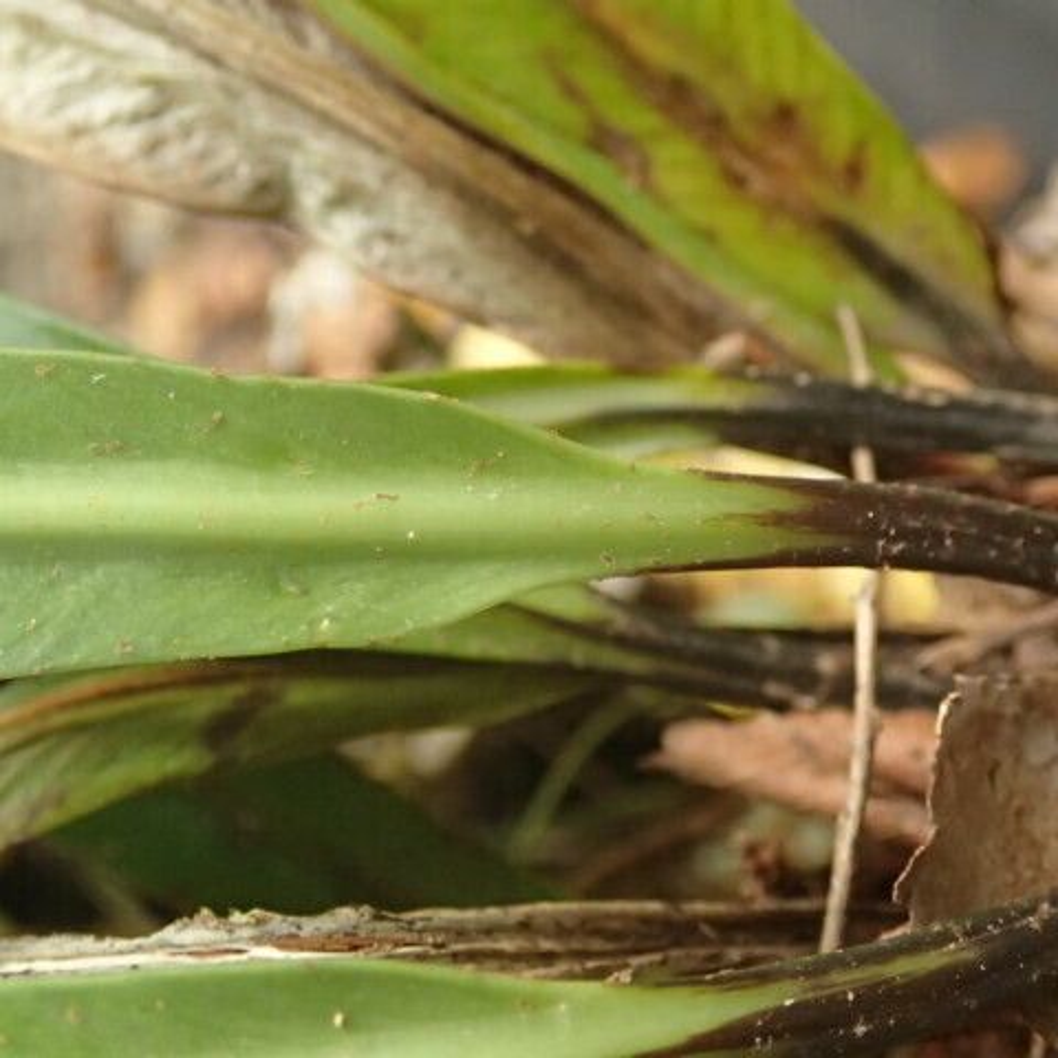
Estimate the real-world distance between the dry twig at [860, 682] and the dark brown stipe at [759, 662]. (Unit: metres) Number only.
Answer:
0.019
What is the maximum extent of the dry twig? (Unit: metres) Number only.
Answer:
0.059
